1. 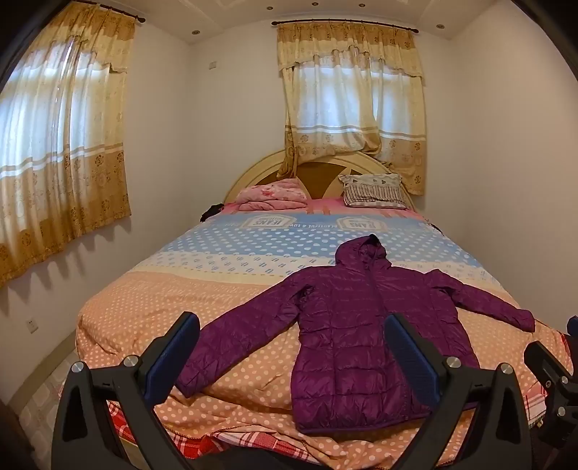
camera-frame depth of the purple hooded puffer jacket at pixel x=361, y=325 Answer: That's 0.45 meters.
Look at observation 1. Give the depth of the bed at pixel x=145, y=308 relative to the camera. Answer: 0.55 meters, roughly.
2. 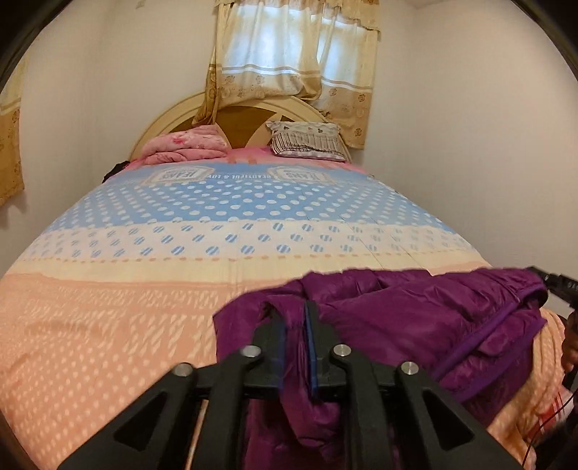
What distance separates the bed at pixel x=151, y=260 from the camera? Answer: Estimated at 0.37 meters.
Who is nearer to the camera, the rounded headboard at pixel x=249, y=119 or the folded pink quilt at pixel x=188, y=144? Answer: The folded pink quilt is in front.
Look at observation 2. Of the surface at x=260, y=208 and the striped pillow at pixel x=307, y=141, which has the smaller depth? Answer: The surface at x=260, y=208 is closer to the camera.
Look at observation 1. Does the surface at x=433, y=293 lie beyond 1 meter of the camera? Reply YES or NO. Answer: NO
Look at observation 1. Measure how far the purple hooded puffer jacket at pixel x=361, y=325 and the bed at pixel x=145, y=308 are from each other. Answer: Straight line: 0.60 meters.
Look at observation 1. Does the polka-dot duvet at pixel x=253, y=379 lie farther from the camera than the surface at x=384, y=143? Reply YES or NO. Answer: NO
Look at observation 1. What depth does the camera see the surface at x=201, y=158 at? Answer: Estimated at 2.16 meters.
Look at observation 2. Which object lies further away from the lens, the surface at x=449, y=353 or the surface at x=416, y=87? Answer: Looks like the surface at x=416, y=87.
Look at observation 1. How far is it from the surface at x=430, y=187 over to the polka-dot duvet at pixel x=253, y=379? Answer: ~2.17 meters
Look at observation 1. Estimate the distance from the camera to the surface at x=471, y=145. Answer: It's about 1.49 meters away.
